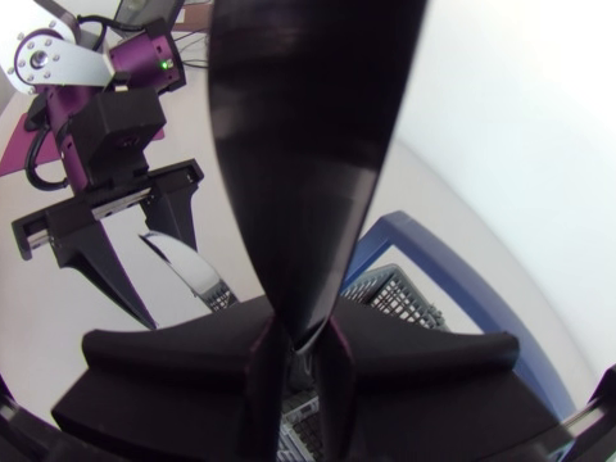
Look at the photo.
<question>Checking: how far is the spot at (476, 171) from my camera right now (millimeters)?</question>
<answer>around 570 mm</answer>
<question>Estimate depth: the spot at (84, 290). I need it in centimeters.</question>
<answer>around 24.8 cm</answer>
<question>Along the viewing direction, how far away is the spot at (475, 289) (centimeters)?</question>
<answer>around 10.7 cm</answer>
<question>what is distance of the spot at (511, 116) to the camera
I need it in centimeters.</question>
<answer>around 46.2 cm</answer>
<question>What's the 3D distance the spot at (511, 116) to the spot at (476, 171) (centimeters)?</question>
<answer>around 15.4 cm</answer>
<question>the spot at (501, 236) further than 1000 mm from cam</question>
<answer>no</answer>
